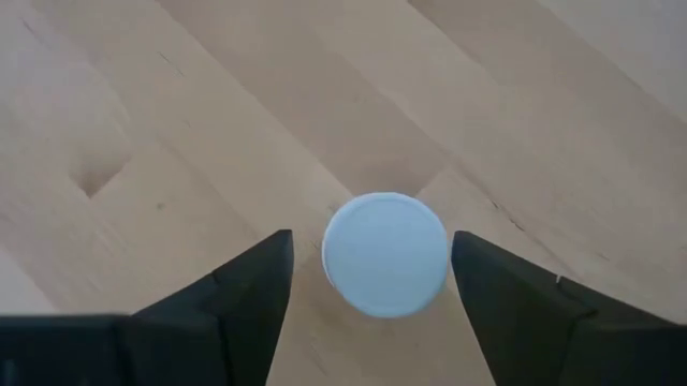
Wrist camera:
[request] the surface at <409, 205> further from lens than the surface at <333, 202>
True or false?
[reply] False.
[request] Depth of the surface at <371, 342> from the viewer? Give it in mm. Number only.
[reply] 163
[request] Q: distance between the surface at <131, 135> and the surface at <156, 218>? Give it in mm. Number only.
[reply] 48
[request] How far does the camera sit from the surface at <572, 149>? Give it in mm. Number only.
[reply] 172
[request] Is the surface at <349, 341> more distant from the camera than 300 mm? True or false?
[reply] False.
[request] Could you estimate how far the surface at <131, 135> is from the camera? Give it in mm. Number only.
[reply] 186
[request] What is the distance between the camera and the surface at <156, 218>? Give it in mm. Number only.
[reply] 178
